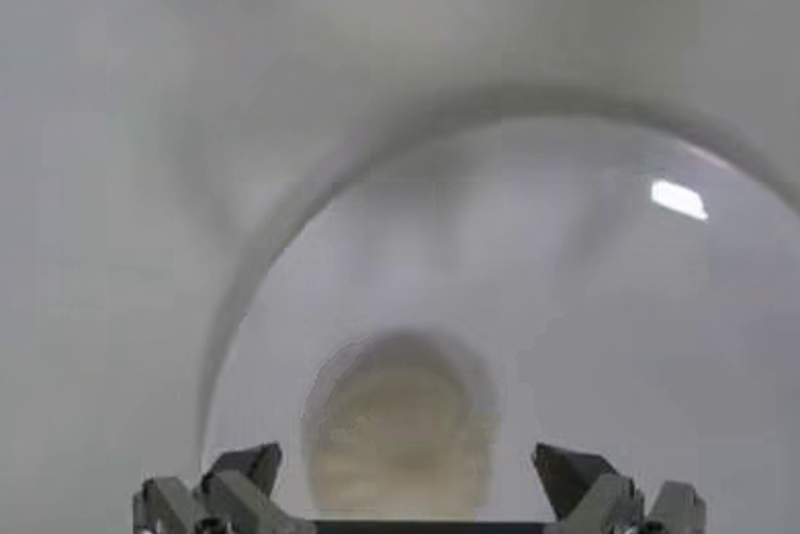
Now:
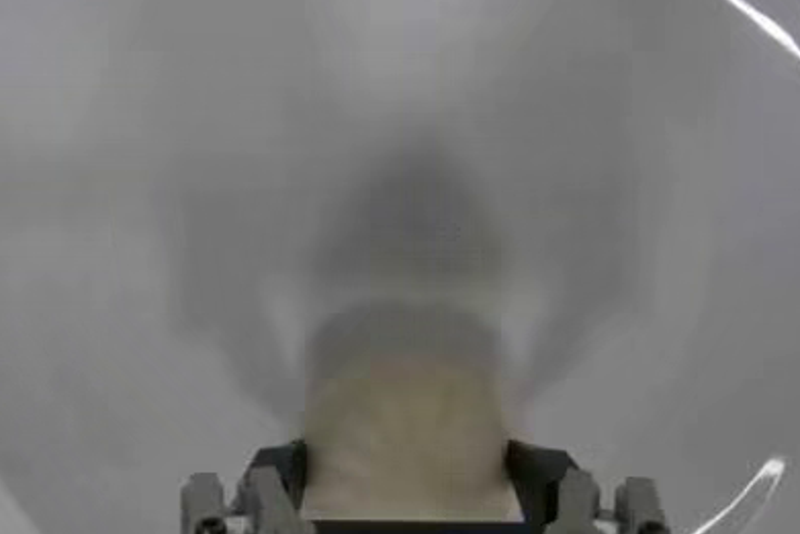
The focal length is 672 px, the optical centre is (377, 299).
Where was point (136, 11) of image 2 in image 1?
[349, 291]
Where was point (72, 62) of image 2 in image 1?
[301, 331]
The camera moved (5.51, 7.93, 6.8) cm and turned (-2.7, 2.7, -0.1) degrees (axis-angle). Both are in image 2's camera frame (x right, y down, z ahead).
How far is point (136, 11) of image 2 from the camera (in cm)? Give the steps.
In image 1: (349, 291)
Lens distortion: small
Corrected for the turn = (349, 291) rotated by (2.7, -2.7, 0.1) degrees = (317, 259)
Shift in y = 259 - 11 = 248 px
Pixels from centre = 259 - 299 = -40 px
Depth = (focal length * move down - pixels from centre * move ahead) / shift = (672 * 7.93 - (-40) * 6.8) / 248 = (5328.96 - (-272)) / 248 = 5600.96 / 248 = 22.6 cm
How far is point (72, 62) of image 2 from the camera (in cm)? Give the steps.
In image 1: (301, 331)
Lens distortion: small
Corrected for the turn = (301, 331) rotated by (2.7, -2.7, 0.1) degrees = (269, 299)
Shift in y = 299 - 62 = 237 px
Pixels from centre = 299 - 299 = 0 px
Depth = (focal length * move down - pixels from centre * move ahead) / shift = (672 * 7.93 - 0 * 6.8) / 237 = (5328.96 - 0) / 237 = 5328.96 / 237 = 22.5 cm
